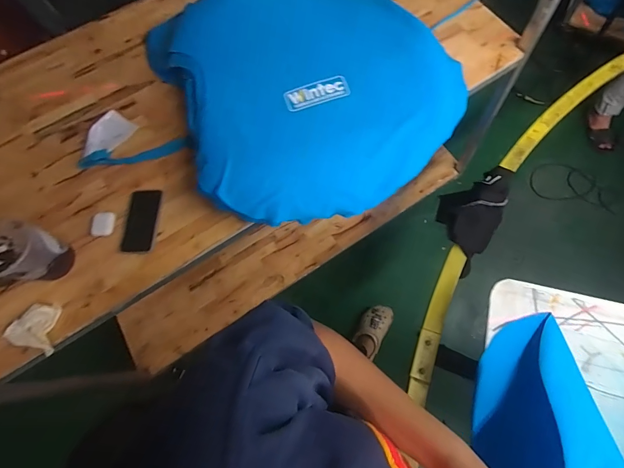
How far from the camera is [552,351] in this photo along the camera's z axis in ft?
1.931

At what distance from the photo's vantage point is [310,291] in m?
1.547

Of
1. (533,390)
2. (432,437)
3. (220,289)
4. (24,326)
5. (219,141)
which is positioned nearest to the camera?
(432,437)

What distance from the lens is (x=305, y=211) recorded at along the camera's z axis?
73.4 cm

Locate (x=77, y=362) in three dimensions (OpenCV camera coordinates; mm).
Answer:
(-801, 435, 1361)

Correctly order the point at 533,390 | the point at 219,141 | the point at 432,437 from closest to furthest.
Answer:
1. the point at 432,437
2. the point at 533,390
3. the point at 219,141

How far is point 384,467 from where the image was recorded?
31.1 centimetres

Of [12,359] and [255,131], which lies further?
[12,359]

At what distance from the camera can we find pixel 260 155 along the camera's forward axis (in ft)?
2.332

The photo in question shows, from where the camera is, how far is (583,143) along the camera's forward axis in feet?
5.045

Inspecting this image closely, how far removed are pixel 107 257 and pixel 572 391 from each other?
922 mm

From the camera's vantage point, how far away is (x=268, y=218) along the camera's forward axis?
725 mm

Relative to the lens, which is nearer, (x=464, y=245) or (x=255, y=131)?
(x=255, y=131)

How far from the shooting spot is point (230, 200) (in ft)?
2.349

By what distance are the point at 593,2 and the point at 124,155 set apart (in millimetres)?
2137

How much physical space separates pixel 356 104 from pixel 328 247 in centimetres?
80.3

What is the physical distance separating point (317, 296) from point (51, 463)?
36.47 inches

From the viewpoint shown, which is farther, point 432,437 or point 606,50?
point 606,50

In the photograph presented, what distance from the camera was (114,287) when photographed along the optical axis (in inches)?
31.78

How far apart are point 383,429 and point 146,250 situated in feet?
2.100

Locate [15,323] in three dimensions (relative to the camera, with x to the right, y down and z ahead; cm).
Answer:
(-58.1, 17.1, 78.5)

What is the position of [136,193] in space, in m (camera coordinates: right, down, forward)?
(-0.395, -0.096, 0.851)
